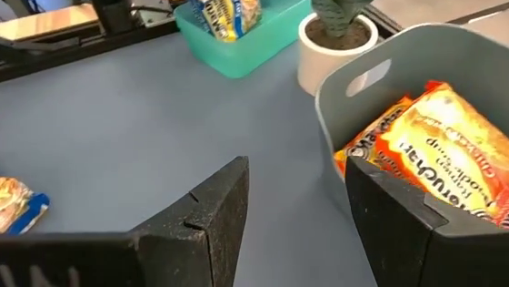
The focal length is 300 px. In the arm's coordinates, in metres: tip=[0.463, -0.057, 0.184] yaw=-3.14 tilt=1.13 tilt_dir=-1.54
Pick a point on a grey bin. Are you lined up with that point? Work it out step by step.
Grey bin: pixel (414, 59)
Spot straight below the gripper: below the image
Error right in the image ≈ 0.120 m
Error up in the image ≈ 0.184 m
Image right, in the arm's axes = (cos(yaw), sin(yaw)) = (cos(-3.14), sin(-3.14)) = (-1.000, -0.002)
Image up, in the arm's axes = (-sin(yaw), cos(yaw)) = (0.002, -1.000)
Move = error right × image right + error up × image up = 0.120 × (-1.000, -0.002) + 0.184 × (0.002, -1.000) = (-0.120, -0.184) m
Target = tip + move = (0.463, -0.057) + (-0.120, -0.184) = (0.343, -0.241) m
Distance to move = √((-0.120)² + (-0.184)²) = 0.220 m
Lined up (within 0.02 m)? 0.220 ≥ 0.02, so no
